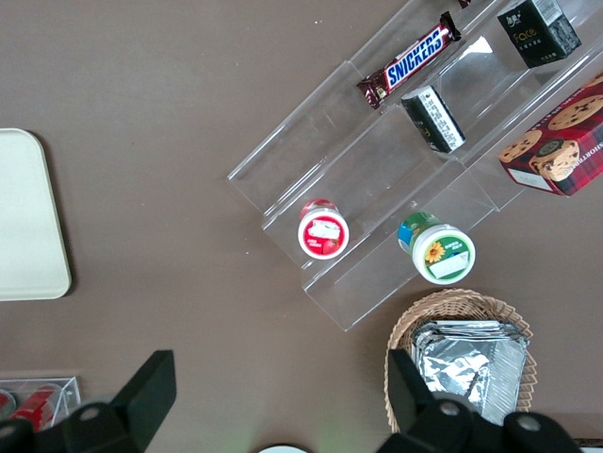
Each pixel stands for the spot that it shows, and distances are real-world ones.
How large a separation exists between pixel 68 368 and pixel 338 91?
0.645m

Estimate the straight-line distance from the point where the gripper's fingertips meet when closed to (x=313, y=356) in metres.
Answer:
0.499

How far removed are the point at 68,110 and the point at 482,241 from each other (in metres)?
0.656

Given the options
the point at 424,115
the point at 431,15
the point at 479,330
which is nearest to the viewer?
the point at 424,115

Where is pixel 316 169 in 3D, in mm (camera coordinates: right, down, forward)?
(15, -86, 542)

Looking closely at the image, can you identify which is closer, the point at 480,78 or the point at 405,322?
the point at 480,78

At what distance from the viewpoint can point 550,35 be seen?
370mm

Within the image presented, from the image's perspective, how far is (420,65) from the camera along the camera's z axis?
0.465 metres

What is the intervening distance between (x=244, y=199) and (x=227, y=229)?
0.055 m

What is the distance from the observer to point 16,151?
532 millimetres

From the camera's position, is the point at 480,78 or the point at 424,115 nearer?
the point at 424,115

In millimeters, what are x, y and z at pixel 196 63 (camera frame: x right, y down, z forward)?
(-154, -229, 507)

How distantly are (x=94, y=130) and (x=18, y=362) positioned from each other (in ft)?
1.407

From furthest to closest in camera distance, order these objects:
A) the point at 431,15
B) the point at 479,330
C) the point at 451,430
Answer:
the point at 479,330 > the point at 431,15 > the point at 451,430

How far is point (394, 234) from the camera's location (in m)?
0.424

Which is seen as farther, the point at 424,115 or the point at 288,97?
the point at 288,97

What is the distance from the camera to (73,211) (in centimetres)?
55.7

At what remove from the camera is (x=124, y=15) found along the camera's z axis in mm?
491

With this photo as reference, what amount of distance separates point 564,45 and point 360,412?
24.31 inches

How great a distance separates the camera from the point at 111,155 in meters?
0.537

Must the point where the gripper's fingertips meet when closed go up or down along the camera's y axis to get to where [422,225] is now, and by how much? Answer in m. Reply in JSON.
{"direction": "up", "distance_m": 0.055}

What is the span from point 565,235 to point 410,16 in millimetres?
413

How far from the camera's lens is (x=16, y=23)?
49.2 centimetres

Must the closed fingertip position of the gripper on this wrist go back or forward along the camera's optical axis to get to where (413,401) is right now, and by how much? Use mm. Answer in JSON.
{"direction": "back", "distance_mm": 50}

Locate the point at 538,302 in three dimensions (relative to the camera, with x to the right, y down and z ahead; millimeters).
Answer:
(389, 126, 602)

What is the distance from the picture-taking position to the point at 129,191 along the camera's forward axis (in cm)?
55.0

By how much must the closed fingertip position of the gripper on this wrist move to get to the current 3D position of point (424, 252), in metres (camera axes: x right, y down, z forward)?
(0.119, -0.030, 0.180)
